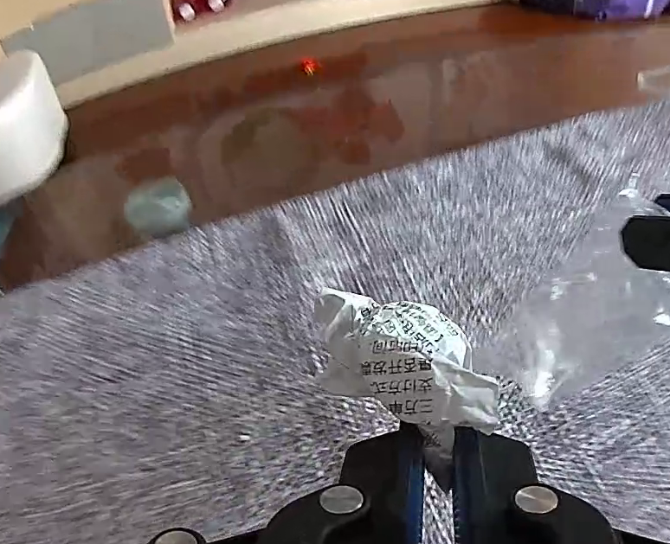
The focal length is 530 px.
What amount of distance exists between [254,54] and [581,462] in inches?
51.02

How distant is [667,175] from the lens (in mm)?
278

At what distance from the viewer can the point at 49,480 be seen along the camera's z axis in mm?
212

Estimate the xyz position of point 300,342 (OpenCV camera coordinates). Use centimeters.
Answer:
(-1.6, 3.2, 24.2)

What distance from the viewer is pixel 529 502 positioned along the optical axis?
0.073 meters

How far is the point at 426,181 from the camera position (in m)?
0.298

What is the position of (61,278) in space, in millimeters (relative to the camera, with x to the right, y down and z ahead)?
(-166, 5, 292)

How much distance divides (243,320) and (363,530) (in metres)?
0.185

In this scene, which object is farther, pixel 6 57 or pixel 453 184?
pixel 6 57

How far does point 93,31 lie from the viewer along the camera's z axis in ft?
3.764

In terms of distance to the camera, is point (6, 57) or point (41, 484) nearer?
point (41, 484)

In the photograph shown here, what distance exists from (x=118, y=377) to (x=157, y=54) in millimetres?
1226

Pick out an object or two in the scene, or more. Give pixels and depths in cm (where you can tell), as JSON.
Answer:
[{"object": "wrapper", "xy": [576, 310]}, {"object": "grey woven cloth", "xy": [92, 413], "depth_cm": 23.3}]

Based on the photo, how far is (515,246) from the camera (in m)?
0.259

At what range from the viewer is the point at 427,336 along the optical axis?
11.6 centimetres

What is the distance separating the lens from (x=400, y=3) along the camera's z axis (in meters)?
1.297

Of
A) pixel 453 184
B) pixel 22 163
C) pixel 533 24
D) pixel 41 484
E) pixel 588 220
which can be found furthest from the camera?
pixel 533 24

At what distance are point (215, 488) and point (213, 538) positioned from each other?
0.021 metres
